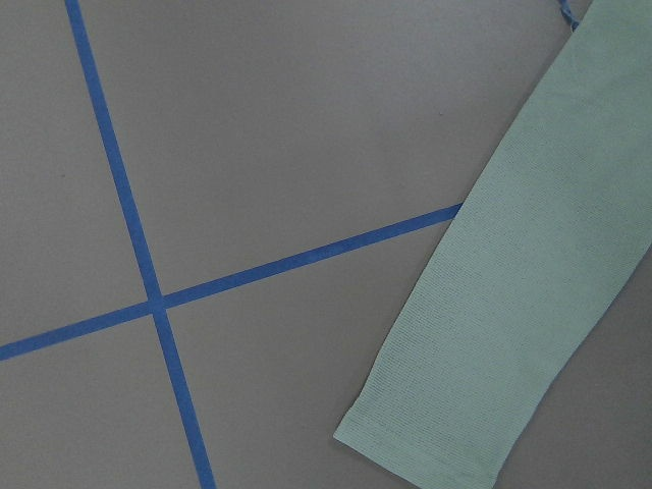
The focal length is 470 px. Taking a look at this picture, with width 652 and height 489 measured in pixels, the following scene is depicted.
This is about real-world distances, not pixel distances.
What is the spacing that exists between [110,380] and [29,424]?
0.06 metres

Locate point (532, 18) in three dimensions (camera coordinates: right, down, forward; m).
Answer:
(0.180, -0.200, 0.412)

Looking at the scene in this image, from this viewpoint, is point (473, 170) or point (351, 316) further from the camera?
point (473, 170)

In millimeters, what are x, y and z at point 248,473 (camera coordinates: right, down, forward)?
(-56, 162, 339)

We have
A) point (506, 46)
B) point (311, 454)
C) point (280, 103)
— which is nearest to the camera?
point (311, 454)

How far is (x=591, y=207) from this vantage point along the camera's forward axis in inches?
15.35

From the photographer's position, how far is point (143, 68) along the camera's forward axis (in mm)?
372

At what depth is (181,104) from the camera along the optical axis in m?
0.37

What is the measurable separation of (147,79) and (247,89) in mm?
78

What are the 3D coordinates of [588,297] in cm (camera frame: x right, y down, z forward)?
(21.0, 4.1, 37.9)

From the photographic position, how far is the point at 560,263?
38.1 centimetres

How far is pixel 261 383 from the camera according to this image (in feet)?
1.14

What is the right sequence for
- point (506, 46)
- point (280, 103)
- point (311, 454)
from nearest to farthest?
point (311, 454) < point (280, 103) < point (506, 46)

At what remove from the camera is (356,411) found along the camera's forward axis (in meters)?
0.35

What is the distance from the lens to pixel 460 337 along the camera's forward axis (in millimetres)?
365

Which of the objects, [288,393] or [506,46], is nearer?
[288,393]

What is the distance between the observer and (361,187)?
376 mm

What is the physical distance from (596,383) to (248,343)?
27.3cm

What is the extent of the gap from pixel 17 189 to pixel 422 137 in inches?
12.31

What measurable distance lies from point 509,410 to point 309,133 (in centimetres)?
26.4

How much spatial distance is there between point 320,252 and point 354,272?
0.03m

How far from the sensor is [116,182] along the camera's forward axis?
0.36 m

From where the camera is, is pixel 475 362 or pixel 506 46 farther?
pixel 506 46
